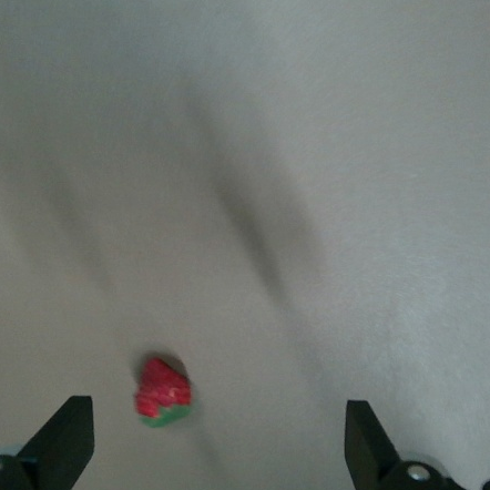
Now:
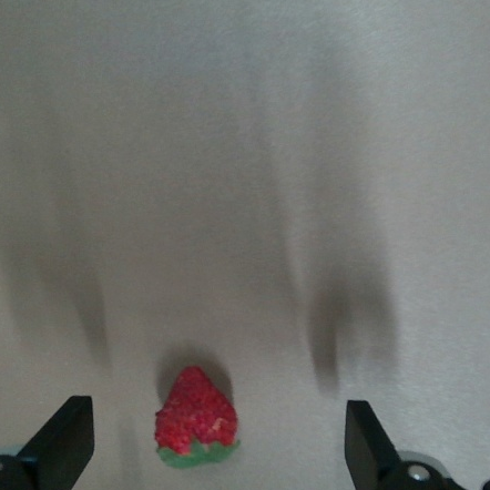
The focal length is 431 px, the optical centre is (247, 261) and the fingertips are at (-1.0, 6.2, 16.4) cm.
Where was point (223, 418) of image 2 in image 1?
[176, 387]
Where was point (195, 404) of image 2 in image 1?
[155, 383]
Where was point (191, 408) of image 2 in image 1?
[152, 386]
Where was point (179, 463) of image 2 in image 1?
[155, 422]
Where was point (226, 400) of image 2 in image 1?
[179, 374]
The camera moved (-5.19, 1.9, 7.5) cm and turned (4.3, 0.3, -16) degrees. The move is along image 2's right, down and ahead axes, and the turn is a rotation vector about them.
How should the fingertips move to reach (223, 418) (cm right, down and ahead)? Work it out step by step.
Same point in image 1: (176, 387)
Lens distortion: small
With the camera's turn undone = (176, 387) rotated by (-4.3, -0.3, 16) degrees = (135, 397)
Shift in x = 135 − 223 = -88 px
Pixels from centre = 135 − 247 = -112 px
Depth = (focal length × move right − pixels from centre × move ahead) ÷ shift = (431 × (-5.19) − (-112) × 7.5) ÷ (-88) = (-2236.89 − (-840)) ÷ (-88) = -1396.89 ÷ (-88) = 15.9 cm
Right of the camera = (x − centre x) × depth ÷ focal length = (223 − 247) × 15.9 ÷ 431 = -0.9 cm
Down from the camera = (y − centre y) × depth ÷ focal length = (418 − 261) × 15.9 ÷ 431 = 5.8 cm
From the fingertips = (right, down, depth) − fingertips = (-0.9, 5.8, 15.9) − (-1.0, 6.2, 16.4) = (0.1, -0.4, -0.5) cm
Between the fingers? yes
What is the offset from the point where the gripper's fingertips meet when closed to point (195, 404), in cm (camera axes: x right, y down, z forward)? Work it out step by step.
Same point in image 1: (155, 383)
Lens distortion: small
With the camera's turn undone = (155, 383) rotated by (-4.3, -0.3, 16) degrees = (115, 387)
Shift in x = 115 − 195 = -80 px
Pixels from centre = 115 − 247 = -132 px
Depth = (focal length × move right − pixels from centre × move ahead) ÷ shift = (431 × (-5.19) − (-132) × 7.5) ÷ (-80) = (-2236.89 − (-990)) ÷ (-80) = -1246.89 ÷ (-80) = 15.6 cm
Right of the camera = (x − centre x) × depth ÷ focal length = (195 − 247) × 15.6 ÷ 431 = -1.9 cm
Down from the camera = (y − centre y) × depth ÷ focal length = (404 − 261) × 15.6 ÷ 431 = 5.2 cm
From the fingertips = (right, down, depth) − fingertips = (-1.9, 5.2, 15.6) − (-1.0, 6.2, 16.4) = (-0.9, -1.0, -0.8) cm
Between the fingers? maybe
